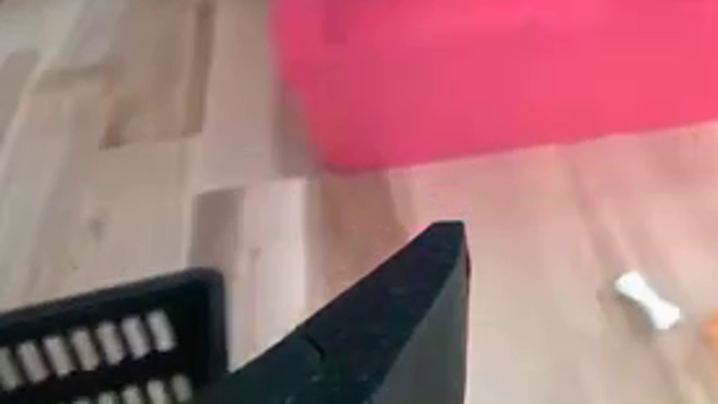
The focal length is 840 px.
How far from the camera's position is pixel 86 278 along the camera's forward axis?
1.127 ft

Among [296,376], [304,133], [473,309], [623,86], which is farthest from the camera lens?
[304,133]

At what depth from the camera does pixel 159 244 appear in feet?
1.149

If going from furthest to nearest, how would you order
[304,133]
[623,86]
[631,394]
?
[304,133]
[623,86]
[631,394]

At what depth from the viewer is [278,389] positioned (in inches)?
2.66

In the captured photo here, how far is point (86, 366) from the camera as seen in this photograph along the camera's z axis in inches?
10.49

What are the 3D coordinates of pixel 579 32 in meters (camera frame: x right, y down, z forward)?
(0.086, -0.066, 0.317)

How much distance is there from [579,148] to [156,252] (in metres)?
0.175

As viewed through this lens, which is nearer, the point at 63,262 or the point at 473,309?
the point at 473,309

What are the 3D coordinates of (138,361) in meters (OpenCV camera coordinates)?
(-0.062, 0.045, 0.268)

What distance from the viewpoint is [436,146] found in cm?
35.7

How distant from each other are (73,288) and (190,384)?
0.087m

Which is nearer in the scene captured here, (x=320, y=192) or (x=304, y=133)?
(x=320, y=192)

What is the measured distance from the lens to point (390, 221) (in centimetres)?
34.0

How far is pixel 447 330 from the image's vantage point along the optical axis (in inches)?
3.49

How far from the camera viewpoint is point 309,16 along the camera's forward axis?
1.372 feet

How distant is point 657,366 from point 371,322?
0.722 ft

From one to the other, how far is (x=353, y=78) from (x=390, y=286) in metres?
0.251

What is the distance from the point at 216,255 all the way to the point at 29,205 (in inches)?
3.53

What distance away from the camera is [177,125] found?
0.407 meters

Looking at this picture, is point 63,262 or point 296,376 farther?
point 63,262

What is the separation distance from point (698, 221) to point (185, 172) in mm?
216

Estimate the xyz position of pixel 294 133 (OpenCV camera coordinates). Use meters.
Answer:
(-0.027, -0.032, 0.392)
